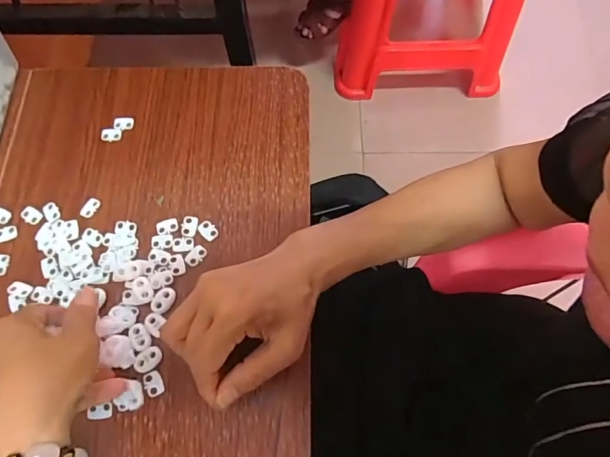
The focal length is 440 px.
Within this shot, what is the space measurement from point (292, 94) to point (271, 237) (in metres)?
0.155

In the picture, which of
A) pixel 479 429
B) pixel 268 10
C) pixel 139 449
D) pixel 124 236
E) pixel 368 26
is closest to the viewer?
pixel 139 449

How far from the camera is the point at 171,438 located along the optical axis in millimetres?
335

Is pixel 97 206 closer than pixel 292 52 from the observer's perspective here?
Yes

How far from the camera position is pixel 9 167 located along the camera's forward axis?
41.5cm

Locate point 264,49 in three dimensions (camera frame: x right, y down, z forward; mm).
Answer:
(-102, -449, 1106)

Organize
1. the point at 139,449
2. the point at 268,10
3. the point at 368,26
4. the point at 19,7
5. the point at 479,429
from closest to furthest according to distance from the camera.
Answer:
1. the point at 139,449
2. the point at 479,429
3. the point at 19,7
4. the point at 368,26
5. the point at 268,10

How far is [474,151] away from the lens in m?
1.008

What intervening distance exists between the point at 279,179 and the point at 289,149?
0.034 metres

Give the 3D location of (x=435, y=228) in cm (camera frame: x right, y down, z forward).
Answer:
(11.3, 0.0, 37.9)

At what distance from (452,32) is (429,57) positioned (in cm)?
45.5

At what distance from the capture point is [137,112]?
0.434 m

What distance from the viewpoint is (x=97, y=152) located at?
421mm

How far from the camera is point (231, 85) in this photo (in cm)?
44.8

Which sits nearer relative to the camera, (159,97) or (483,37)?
(159,97)

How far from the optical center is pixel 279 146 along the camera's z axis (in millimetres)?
423

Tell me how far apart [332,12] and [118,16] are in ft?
1.777

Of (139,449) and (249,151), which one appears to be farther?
(249,151)

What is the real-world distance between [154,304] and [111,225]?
87 mm

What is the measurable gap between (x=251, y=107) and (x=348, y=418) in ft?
1.100

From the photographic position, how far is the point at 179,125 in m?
0.432

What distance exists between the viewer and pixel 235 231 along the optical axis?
0.388m

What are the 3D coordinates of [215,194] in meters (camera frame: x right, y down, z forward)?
(-0.082, -0.032, 0.403)
